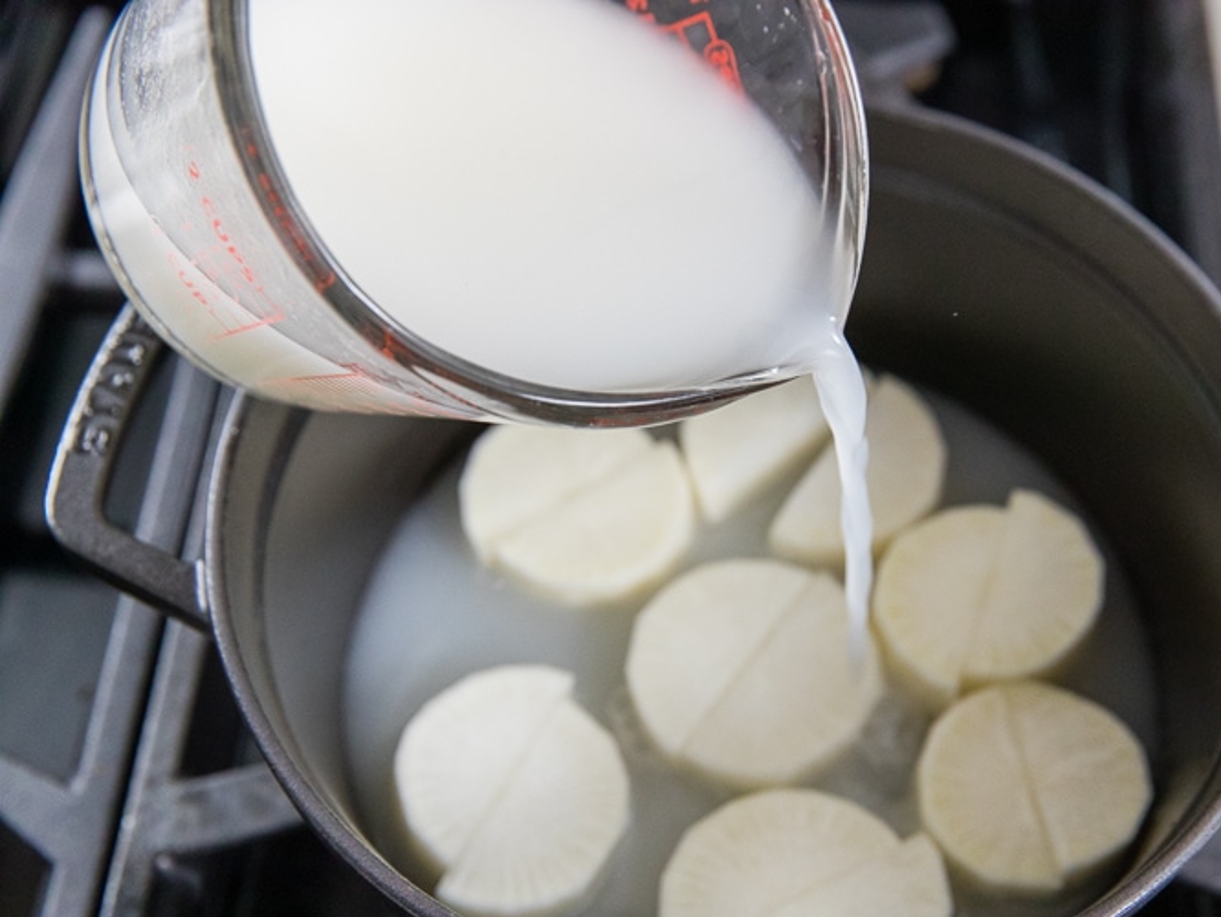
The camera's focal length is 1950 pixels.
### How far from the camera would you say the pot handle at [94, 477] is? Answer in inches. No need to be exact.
Approx. 17in.

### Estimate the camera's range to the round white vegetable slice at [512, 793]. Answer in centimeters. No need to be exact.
Approx. 50cm.

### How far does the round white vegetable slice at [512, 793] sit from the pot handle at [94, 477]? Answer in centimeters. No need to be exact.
Approx. 13cm.

